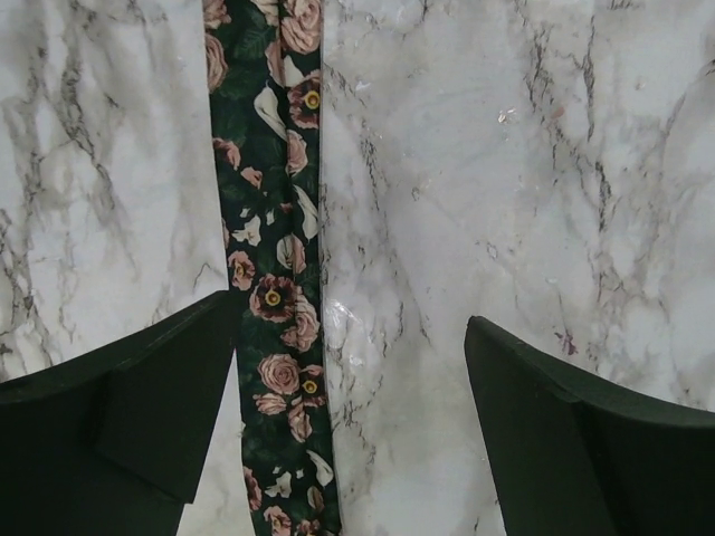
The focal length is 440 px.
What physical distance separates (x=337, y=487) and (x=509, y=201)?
173 mm

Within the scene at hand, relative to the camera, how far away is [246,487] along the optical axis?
22.2 centimetres

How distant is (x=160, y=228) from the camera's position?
208 mm

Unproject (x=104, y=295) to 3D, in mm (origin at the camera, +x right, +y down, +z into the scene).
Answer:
(-129, 11, 219)

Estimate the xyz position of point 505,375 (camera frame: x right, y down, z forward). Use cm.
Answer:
(3.6, 2.6, 10.9)

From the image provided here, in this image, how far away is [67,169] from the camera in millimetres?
205

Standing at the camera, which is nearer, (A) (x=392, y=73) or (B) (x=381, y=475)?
(A) (x=392, y=73)

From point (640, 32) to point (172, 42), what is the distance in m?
0.20

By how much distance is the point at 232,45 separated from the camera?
0.18 m

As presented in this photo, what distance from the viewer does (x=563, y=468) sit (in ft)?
0.26

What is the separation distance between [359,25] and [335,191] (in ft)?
0.23

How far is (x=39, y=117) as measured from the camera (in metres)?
0.20

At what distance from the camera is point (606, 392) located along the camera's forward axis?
8.0 cm

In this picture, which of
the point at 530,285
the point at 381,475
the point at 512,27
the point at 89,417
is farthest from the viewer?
the point at 381,475

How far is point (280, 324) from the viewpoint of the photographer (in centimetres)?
20.8

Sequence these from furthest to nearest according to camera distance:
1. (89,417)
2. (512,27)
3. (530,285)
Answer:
(530,285) > (512,27) > (89,417)

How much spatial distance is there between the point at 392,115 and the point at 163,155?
10.6cm

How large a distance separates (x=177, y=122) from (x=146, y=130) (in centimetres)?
1.5

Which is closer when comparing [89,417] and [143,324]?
[89,417]

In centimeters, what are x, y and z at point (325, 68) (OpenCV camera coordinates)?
(-1.5, -8.8, 18.7)

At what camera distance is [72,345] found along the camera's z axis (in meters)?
0.23

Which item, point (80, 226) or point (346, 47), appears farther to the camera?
point (80, 226)

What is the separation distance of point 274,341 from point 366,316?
0.05 m
